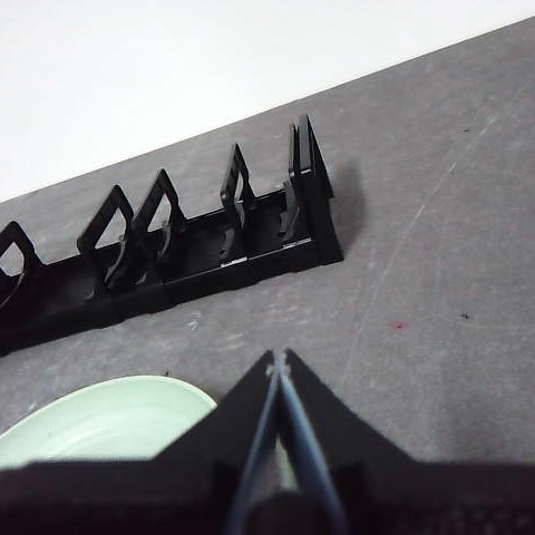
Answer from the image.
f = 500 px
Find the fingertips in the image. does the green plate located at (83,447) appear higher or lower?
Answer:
Lower.
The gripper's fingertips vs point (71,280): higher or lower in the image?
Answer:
Lower.
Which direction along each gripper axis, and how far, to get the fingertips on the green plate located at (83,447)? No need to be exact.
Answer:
120 millimetres left / 143 millimetres down / 133 millimetres forward.
